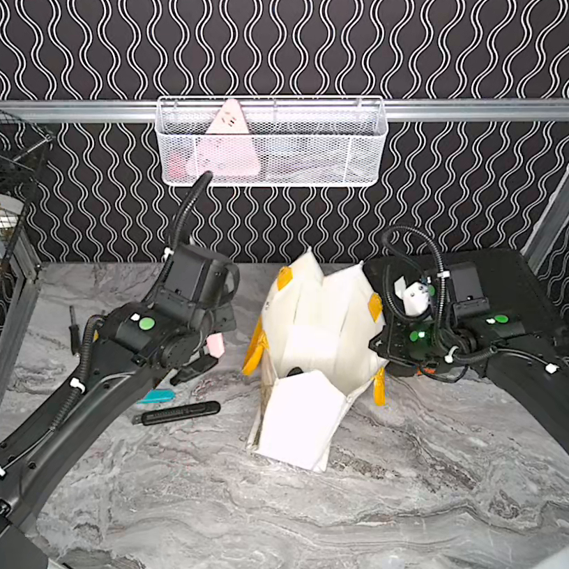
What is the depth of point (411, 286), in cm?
79.7
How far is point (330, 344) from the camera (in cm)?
109.9
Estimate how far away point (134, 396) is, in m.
0.517
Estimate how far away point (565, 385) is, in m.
0.533
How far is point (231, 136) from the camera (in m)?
0.939
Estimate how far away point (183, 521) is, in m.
0.868
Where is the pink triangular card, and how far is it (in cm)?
(221, 150), 88.1 cm
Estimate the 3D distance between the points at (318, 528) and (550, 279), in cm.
78.9
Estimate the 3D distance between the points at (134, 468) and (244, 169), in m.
0.563
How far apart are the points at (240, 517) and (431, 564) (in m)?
0.314
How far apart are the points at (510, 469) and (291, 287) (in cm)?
50.6
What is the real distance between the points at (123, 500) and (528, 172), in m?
1.020
